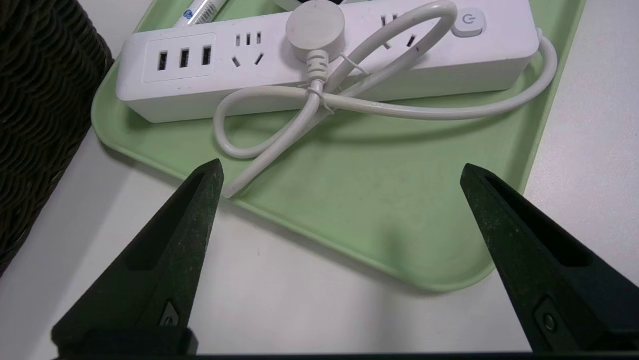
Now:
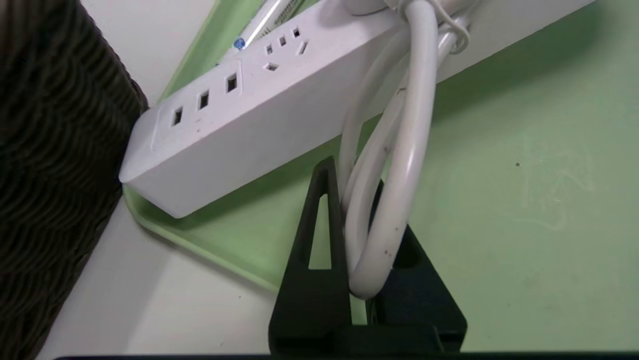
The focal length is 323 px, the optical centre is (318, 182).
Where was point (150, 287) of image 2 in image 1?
[113, 196]
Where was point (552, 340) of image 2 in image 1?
[383, 219]
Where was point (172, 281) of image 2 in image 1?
[131, 191]
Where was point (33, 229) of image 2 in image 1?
[21, 140]
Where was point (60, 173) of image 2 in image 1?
[42, 99]
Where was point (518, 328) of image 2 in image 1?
[364, 213]
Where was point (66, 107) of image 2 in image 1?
[48, 47]
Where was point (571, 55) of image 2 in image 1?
hidden
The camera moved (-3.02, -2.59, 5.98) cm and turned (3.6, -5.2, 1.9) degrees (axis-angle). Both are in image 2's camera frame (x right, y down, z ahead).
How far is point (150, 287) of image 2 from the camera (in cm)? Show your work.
Match in image 1: (113, 196)
Lens distortion: small
Corrected for the turn = (113, 196) rotated by (-3.6, 5.2, -1.9) degrees = (152, 221)
Shift in y = 221 - 287 = -66 px
Pixels from centre = 221 - 182 = 39 px
Depth = (focal length * move down - pixels from centre * move ahead) / shift = (323 * (-2.59) - 39 * 5.98) / (-66) = (-836.57 - 233.22) / (-66) = -1069.79 / (-66) = 16.2 cm
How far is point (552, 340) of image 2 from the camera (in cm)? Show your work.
Match in image 1: (383, 219)
Lens distortion: small
Corrected for the turn = (383, 219) rotated by (-3.6, 5.2, -1.9) degrees = (416, 238)
Shift in x = 416 - 552 = -136 px
Pixels from centre = 416 - 318 = 98 px
Depth = (focal length * move right - pixels from centre * move ahead) / shift = (323 * (-3.02) - 98 * 5.98) / (-136) = (-975.46 - 586.04) / (-136) = -1561.5 / (-136) = 11.5 cm
